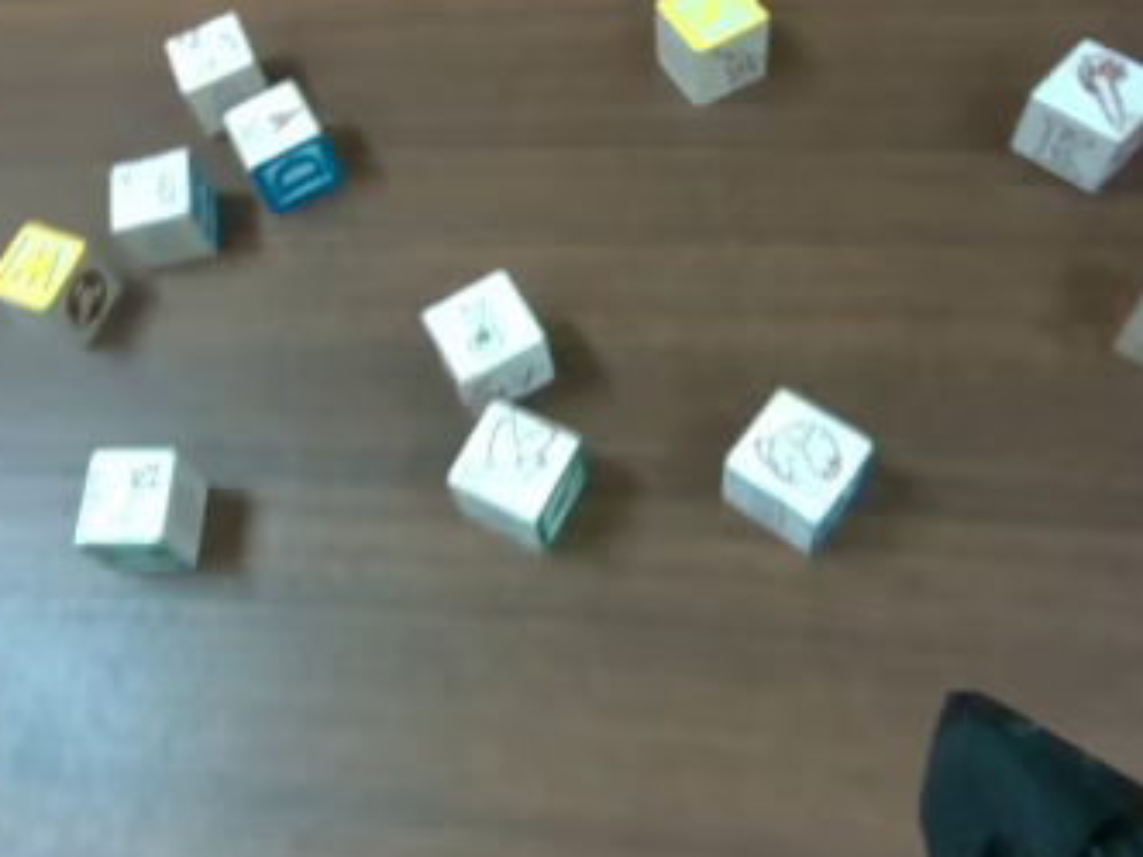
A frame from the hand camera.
Suppose the frame were flipped horizontally; would the small white wooden letter cube at pixel column 800, row 459 then be rightward of the pale cube at pixel column 487, row 332?
A: no
B: yes
Answer: A
Which half of the photo would you search to find the small white wooden letter cube at pixel column 800, row 459, left or right?
A: left
B: right
Answer: B
